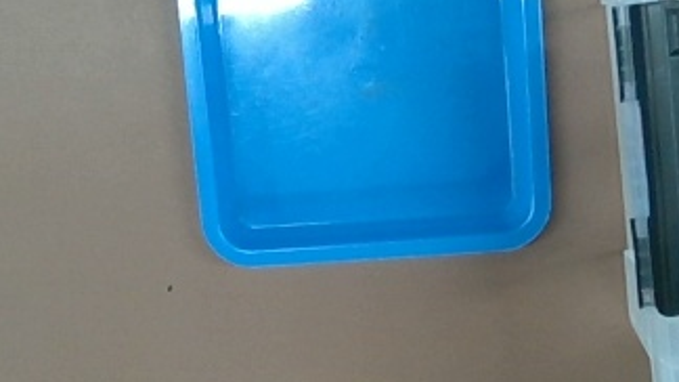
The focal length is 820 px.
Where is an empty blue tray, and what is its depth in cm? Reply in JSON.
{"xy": [353, 22], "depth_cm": 61.8}
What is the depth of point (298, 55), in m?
0.624
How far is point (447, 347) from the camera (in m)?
0.650
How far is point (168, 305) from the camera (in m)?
0.657
